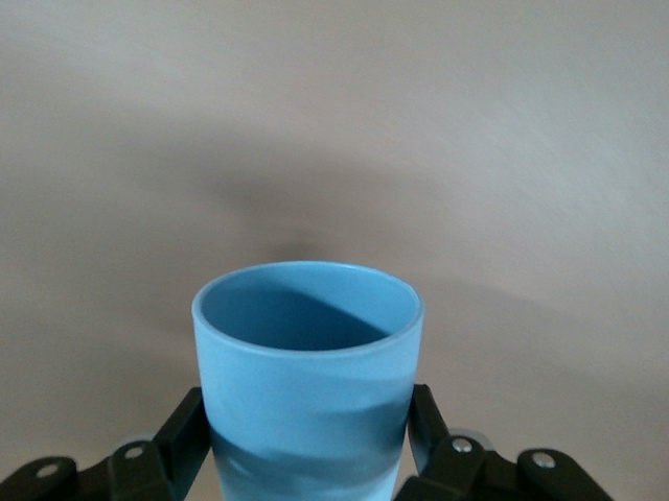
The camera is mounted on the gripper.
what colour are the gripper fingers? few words Black
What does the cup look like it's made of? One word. Plastic
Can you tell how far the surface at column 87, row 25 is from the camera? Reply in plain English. In camera coordinates, the surface at column 87, row 25 has a depth of 0.253m.
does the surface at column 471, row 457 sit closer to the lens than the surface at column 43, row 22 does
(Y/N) Y
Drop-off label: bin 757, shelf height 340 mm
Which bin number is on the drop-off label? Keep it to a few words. Bin 757
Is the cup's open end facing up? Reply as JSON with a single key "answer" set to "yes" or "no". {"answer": "yes"}
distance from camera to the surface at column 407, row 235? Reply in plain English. The range from the camera to the surface at column 407, row 235 is 0.249m.
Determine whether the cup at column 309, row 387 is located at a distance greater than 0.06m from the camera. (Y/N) Y
